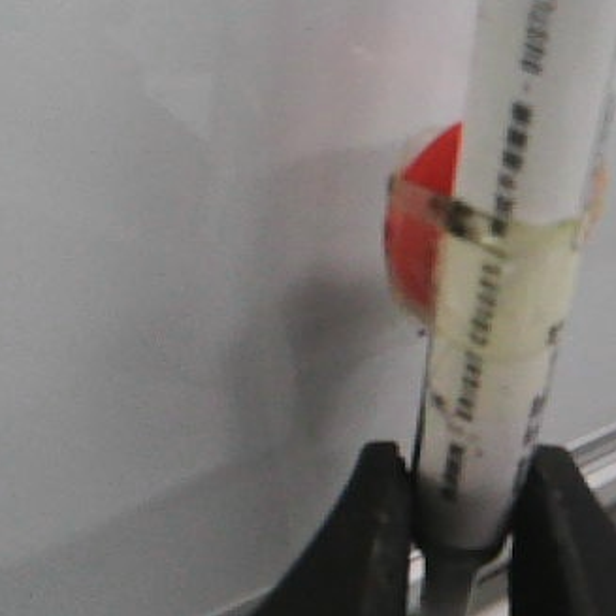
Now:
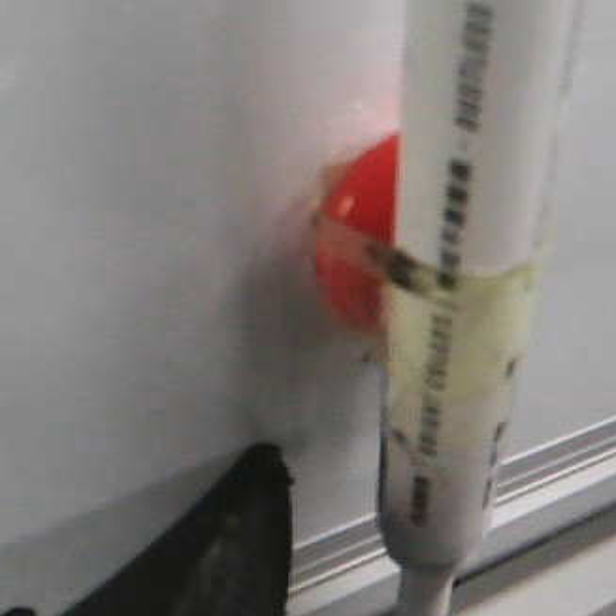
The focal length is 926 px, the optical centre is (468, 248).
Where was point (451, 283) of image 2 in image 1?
moved
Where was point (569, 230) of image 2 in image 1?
hidden
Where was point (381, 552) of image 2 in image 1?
hidden
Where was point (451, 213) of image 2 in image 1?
moved
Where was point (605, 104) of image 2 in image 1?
hidden
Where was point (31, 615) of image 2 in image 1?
out of view
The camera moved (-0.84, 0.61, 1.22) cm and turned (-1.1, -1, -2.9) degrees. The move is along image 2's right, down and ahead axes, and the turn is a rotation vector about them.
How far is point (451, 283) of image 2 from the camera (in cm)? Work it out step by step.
In image 1: it moved, so can't triangulate
Depth ≈ 8.8 cm
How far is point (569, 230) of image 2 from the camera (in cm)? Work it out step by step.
In image 1: hidden, so can't triangulate
Depth ≈ 13.7 cm
